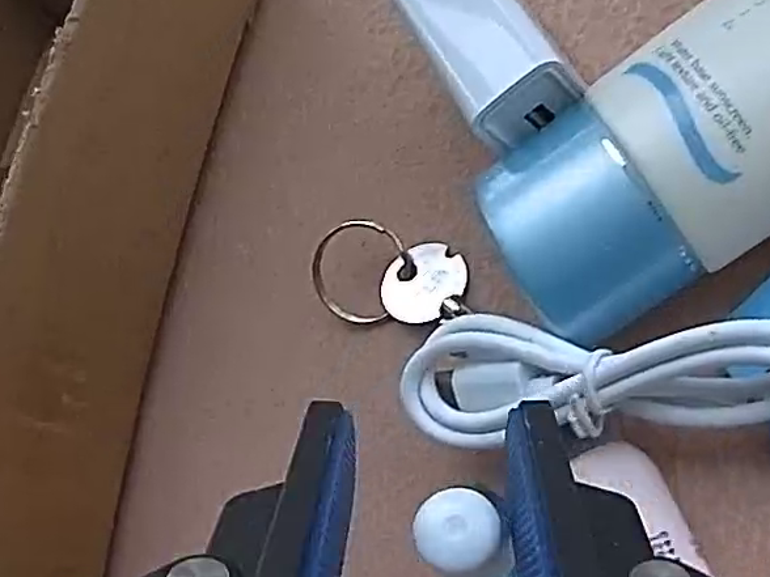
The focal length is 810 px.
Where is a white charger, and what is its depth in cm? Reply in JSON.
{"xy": [499, 67], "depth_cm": 15.5}
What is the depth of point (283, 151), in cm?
23.4
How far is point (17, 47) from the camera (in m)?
0.344
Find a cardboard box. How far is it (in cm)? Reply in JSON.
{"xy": [26, 208], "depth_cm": 18.9}
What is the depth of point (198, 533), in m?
0.201
